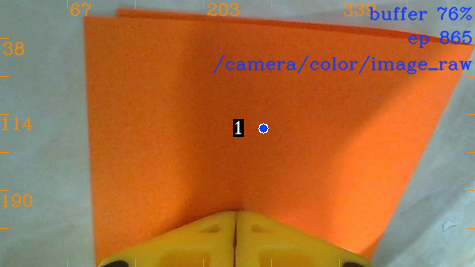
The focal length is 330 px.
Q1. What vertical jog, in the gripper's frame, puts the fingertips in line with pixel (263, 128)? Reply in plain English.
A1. Go 0.030 m up.

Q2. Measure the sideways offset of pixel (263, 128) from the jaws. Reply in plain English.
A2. That's 0.007 m to the right.

